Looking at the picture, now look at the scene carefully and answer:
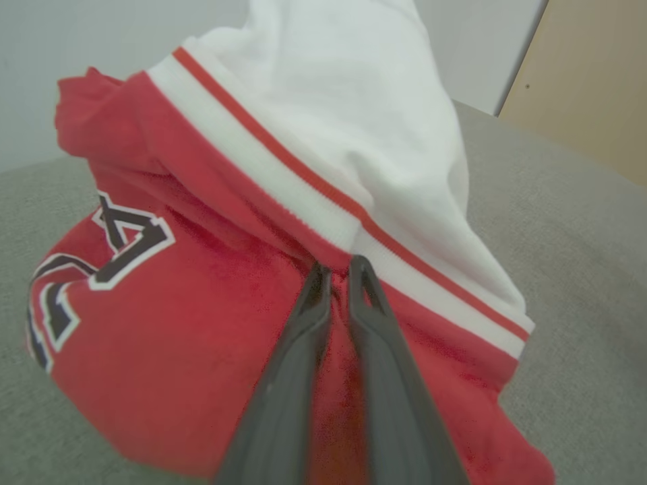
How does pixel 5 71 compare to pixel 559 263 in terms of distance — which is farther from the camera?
pixel 5 71

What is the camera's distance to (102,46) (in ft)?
1.190

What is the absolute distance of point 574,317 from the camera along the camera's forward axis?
7.83 inches

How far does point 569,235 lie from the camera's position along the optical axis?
270mm

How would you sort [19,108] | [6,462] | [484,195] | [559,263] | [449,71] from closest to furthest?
[6,462] < [559,263] < [484,195] < [19,108] < [449,71]

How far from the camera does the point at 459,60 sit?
82.6cm

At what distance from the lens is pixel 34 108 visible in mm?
350

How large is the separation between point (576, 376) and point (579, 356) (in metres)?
0.016

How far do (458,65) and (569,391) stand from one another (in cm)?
89.4

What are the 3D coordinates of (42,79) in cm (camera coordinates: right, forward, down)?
(-29.4, 34.3, -17.2)

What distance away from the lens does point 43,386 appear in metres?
0.121

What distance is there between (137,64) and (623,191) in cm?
60.9

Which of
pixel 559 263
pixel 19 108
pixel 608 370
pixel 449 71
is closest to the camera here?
pixel 608 370

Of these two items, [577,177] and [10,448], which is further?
[577,177]

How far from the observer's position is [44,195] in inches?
8.24

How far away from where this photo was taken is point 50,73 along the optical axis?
0.345 metres

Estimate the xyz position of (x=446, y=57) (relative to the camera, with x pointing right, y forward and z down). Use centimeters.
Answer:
(30.0, 78.4, -45.0)

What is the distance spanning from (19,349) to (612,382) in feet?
0.963

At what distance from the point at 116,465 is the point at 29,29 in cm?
41.5

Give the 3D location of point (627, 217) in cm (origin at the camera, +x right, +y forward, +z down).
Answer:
(32.3, 32.0, -2.8)

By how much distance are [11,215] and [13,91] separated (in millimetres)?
238

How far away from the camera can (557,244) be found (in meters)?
0.256

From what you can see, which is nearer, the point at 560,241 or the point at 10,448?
the point at 10,448
